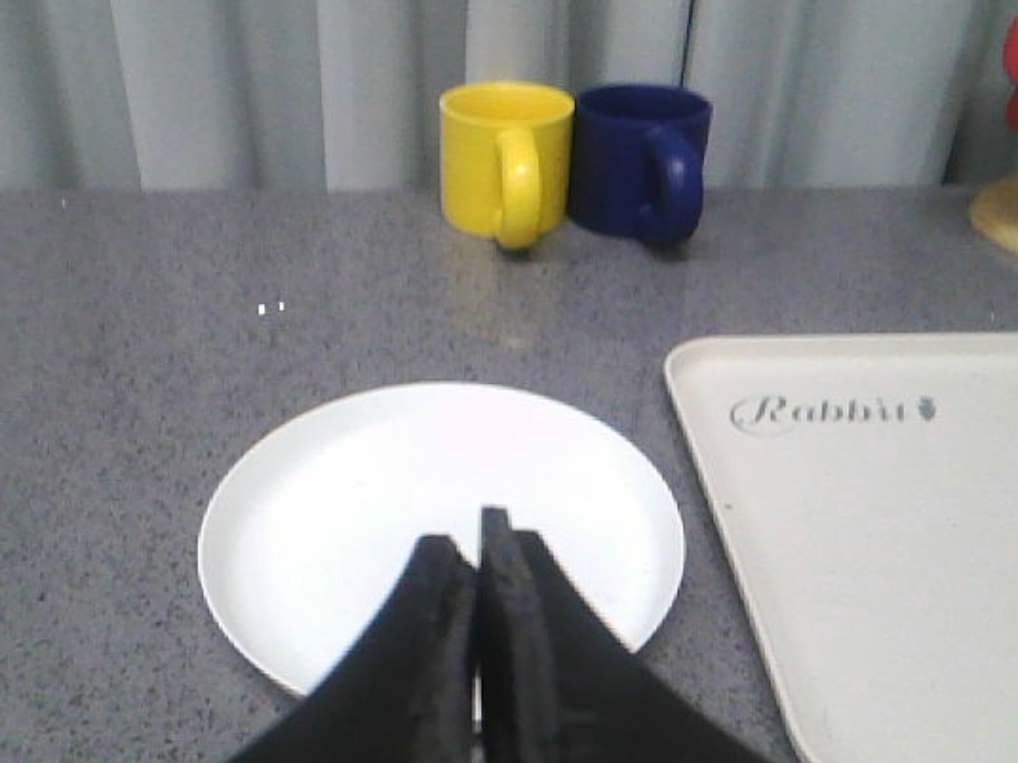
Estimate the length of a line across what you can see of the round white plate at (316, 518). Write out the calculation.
Physical size ≈ 18.7 cm
Edges: (199, 558), (673, 497)
Size in pixels = √((673 - 199)² + (558 - 497)²) = 478 px
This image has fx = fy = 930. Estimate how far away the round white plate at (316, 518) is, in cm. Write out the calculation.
Depth = focal length · physical size / size in pixels = 930 · 18.7 / 478 = 36.4 cm
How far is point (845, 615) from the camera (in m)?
0.349
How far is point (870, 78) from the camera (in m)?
0.662
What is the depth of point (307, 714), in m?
0.077
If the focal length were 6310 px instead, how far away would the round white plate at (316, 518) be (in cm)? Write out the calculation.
Depth = focal length · physical size / size in pixels = 6310 · 18.7 / 478 = 246.9 cm
